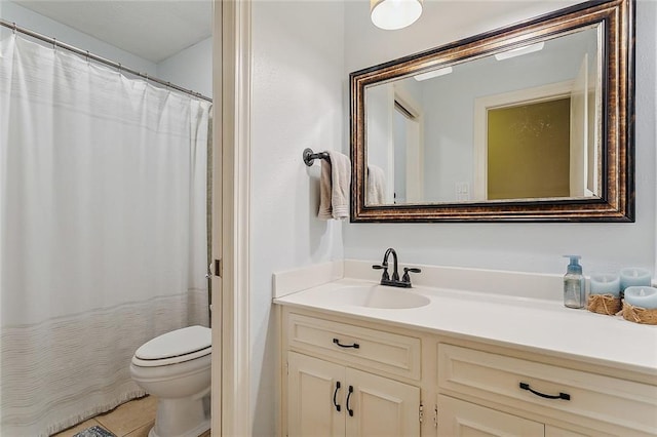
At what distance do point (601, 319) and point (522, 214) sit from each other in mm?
443

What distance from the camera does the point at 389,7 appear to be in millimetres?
1322

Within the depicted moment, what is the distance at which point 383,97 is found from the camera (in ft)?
5.45

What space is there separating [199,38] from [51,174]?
4.72 feet

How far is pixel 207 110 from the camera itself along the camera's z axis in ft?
7.79

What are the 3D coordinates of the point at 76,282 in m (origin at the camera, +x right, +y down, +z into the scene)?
(-1.41, 0.36, 1.77)

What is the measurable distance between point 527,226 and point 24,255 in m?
2.35

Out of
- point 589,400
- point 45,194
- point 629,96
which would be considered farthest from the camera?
point 45,194

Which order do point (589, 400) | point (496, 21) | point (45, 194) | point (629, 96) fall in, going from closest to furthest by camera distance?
point (589, 400) < point (629, 96) < point (496, 21) < point (45, 194)

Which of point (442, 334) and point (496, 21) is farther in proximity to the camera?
point (496, 21)

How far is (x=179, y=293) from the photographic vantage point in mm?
2229

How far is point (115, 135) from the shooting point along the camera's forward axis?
6.41ft

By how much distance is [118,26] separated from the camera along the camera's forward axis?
224cm

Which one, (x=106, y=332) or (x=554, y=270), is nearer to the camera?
(x=554, y=270)

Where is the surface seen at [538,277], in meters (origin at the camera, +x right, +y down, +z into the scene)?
(0.82, 0.23, 1.23)

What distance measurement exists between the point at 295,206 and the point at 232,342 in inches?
23.7

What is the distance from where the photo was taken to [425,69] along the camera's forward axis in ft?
4.98

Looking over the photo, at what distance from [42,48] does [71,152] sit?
20.9 inches

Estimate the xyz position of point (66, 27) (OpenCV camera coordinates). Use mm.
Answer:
(-1865, -1361, 2252)

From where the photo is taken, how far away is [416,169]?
1562 millimetres

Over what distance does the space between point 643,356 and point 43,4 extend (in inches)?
131

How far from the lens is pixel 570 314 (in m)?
1.06

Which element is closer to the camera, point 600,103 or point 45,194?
point 600,103
